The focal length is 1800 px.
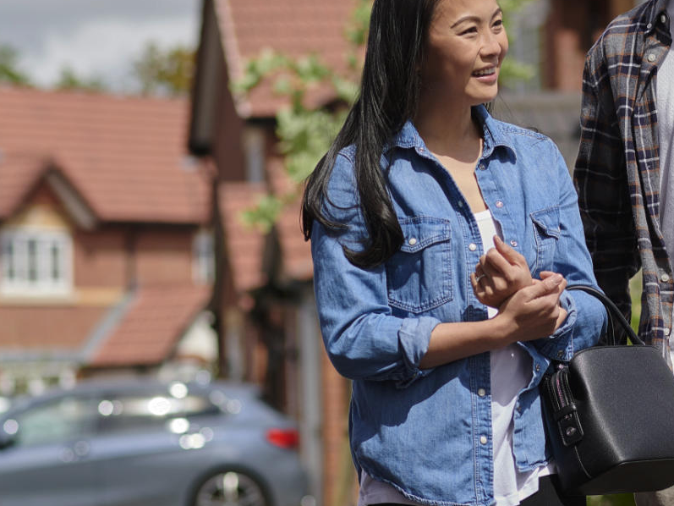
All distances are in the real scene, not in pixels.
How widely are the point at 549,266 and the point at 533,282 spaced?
28cm

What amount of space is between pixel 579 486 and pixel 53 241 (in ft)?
164

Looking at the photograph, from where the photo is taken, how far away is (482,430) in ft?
11.2

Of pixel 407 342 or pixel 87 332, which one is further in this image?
pixel 87 332

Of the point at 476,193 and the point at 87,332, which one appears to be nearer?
the point at 476,193

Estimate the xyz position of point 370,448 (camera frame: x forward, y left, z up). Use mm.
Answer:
(3434, -65, -370)

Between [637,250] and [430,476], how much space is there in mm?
1004

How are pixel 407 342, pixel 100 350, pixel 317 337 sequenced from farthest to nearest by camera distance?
1. pixel 100 350
2. pixel 317 337
3. pixel 407 342

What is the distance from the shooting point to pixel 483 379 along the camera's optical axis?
11.3ft

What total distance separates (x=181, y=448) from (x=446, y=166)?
16.7 m

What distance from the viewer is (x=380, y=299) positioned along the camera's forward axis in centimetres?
346

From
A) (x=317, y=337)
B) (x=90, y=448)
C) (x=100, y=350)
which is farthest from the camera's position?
(x=100, y=350)

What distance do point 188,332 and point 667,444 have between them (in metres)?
46.6

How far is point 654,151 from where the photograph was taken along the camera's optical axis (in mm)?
3939

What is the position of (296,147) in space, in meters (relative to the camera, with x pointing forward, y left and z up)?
(13.18, 0.29, 0.77)

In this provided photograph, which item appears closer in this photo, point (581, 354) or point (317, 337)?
point (581, 354)

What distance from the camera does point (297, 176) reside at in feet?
42.5

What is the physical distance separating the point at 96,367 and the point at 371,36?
150ft

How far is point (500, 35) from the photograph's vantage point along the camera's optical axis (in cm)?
356

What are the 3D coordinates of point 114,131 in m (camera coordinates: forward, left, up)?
(55.74, 6.78, 3.72)

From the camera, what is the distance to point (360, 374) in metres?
3.41

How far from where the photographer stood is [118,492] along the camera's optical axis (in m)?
19.9

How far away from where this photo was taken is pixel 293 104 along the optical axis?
1362 centimetres
